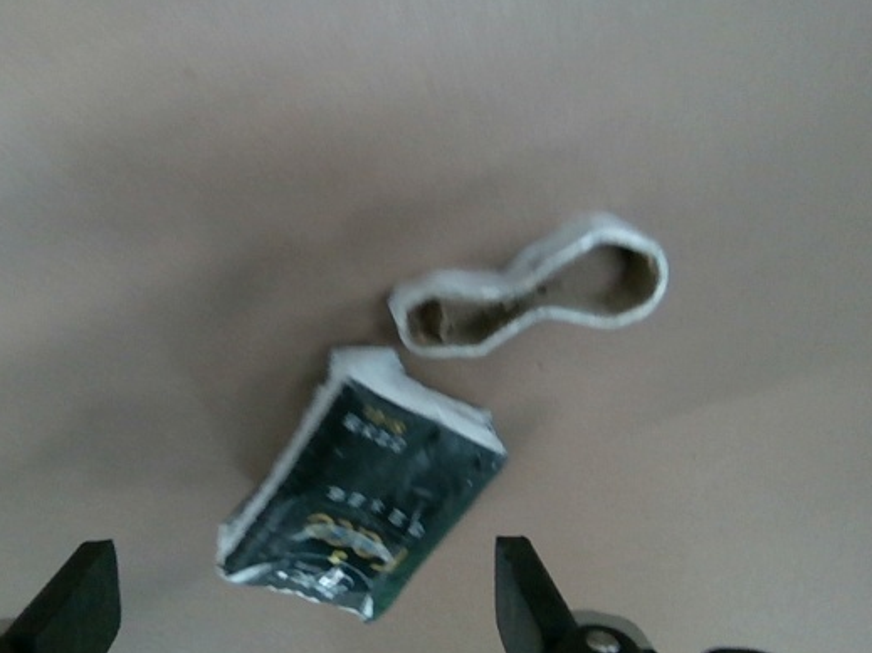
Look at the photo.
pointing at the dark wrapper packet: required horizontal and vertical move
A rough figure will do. Translate 2 centimeters to the right and 2 centimeters up.
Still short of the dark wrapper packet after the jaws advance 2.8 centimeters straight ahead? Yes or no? no
